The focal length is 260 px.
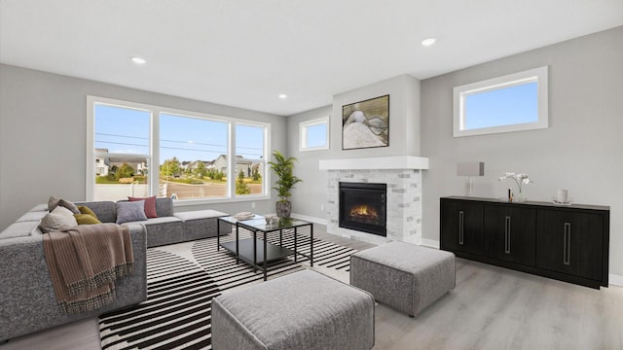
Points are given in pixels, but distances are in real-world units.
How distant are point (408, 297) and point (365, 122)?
3.08 meters

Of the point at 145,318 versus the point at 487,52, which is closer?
the point at 145,318

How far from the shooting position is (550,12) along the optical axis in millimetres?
2477

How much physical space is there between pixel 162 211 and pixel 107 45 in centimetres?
263

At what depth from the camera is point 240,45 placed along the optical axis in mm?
3141

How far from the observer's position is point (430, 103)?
4.18 m

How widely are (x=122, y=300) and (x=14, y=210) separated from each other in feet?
10.9

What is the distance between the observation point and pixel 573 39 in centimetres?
299

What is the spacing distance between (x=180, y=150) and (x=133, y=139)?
2.75ft

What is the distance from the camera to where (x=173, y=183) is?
5.34 metres

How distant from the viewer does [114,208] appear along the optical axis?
13.4 feet

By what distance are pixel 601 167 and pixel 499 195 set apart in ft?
3.24

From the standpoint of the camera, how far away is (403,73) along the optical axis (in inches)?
157

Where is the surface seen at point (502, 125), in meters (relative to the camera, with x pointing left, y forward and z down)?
(-2.55, 3.46, -0.66)

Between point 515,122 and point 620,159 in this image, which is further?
point 515,122

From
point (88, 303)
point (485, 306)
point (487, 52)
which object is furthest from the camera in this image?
point (487, 52)

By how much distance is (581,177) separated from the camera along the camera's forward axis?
9.66 feet

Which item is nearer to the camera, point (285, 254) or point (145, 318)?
point (145, 318)

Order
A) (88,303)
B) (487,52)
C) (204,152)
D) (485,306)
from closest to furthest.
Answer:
(88,303)
(485,306)
(487,52)
(204,152)

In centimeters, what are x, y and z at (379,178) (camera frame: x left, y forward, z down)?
(-114, 436, 6)

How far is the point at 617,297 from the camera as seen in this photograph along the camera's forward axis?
96.8 inches

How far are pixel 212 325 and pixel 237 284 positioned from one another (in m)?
1.10

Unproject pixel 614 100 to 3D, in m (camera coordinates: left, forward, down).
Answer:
(-3.23, 2.76, -0.79)
